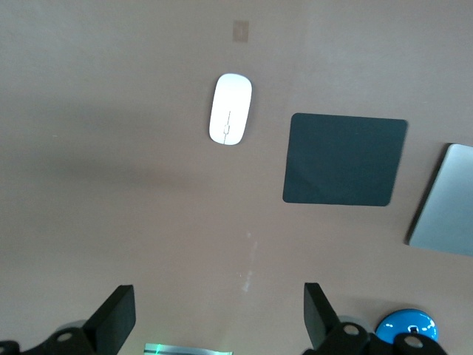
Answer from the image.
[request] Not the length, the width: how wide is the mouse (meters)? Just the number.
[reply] 0.058
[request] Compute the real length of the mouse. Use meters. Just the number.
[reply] 0.113
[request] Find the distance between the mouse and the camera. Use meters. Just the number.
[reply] 0.455
